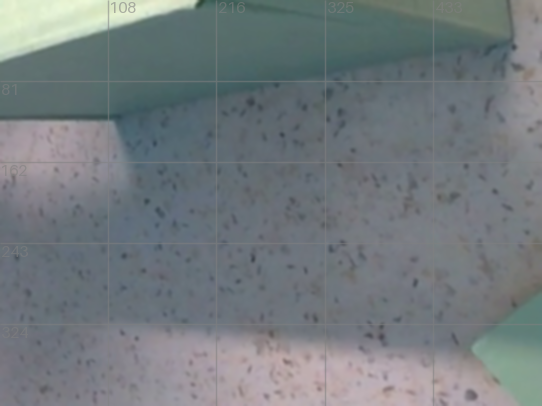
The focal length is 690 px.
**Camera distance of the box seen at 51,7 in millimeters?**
111

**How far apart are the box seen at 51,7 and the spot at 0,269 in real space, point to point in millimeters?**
241

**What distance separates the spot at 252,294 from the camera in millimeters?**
227

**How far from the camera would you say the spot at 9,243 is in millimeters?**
316

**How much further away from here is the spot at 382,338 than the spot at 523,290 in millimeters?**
26

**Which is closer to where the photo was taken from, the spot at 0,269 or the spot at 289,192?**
spot at 289,192

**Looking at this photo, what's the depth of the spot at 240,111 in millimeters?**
220

